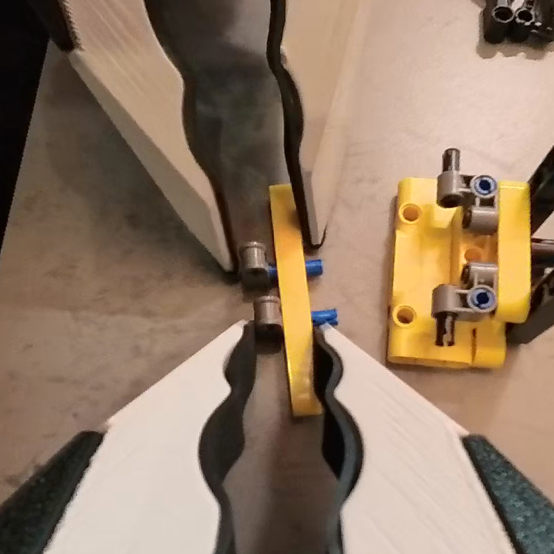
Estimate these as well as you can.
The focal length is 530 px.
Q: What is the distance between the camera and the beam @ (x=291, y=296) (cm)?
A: That's 15.5cm.
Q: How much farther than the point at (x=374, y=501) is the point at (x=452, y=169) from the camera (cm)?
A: Around 7.8cm deeper.
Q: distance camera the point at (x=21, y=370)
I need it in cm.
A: Looks like 15.6cm.
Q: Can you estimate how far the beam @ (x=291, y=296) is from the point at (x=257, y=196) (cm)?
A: Looks like 3.9cm.
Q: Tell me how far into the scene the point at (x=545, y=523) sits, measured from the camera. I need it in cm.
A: It's 7.1cm away.
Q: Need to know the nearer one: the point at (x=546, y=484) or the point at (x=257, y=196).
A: The point at (x=546, y=484), it seems.
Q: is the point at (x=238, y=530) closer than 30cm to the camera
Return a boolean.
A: true
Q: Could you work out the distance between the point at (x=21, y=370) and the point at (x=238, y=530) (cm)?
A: Looks like 7.9cm.
